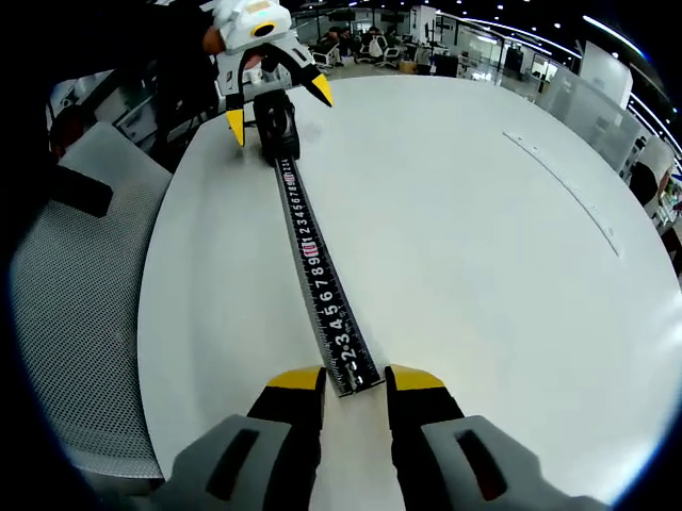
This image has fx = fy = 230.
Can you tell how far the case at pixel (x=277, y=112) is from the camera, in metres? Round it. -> Looks like 0.20 metres.
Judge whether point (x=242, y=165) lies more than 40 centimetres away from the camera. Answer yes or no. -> no
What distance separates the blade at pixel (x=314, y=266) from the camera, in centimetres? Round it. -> Roughly 15 centimetres.
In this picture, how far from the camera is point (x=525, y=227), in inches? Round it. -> Looks like 7 inches.
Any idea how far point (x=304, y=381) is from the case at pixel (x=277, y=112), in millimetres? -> Straight line: 254 millimetres.
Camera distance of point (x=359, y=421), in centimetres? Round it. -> That's 11 centimetres.
